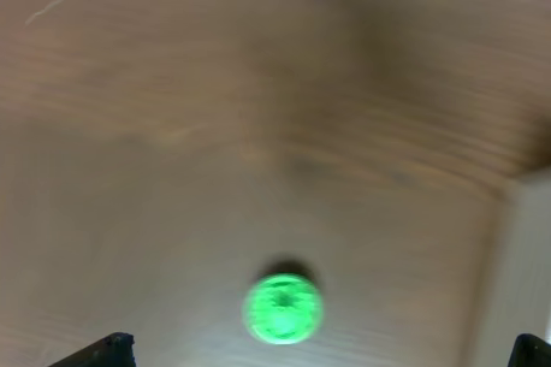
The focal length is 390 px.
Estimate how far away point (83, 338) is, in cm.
30.8
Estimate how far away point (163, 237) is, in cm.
31.6
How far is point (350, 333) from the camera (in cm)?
32.0
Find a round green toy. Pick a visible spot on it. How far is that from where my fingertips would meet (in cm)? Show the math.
Where the fingertips would meet: at (313, 355), depth ≈ 9.5 cm
Round green toy: at (283, 305), depth ≈ 29.3 cm
Ahead = object depth - fingertip depth = 29.3 - 9.5 = 19.8 cm
Right of the fingertips ≈ -2.5 cm
Down from the fingertips ≈ 3.2 cm
Straight-line distance = √(ahead² + right² + down²) = √(19.8² + (-2.5)² + 3.2²) = 20.2 cm
